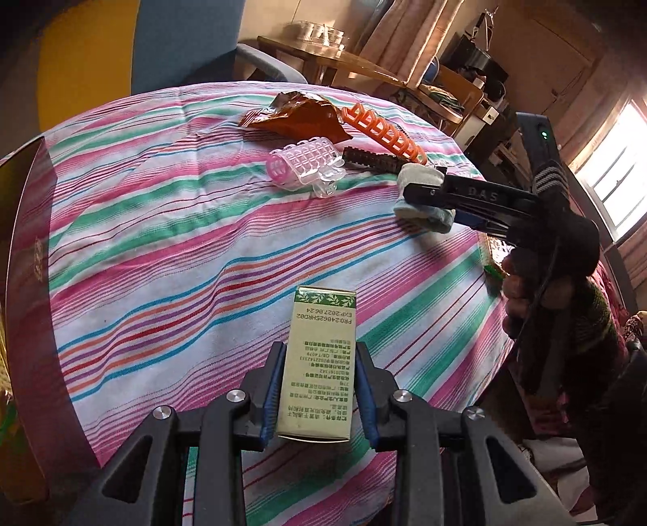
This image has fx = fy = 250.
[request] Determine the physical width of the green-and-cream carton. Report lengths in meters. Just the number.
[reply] 0.029
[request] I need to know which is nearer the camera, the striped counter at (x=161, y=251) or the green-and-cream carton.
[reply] green-and-cream carton
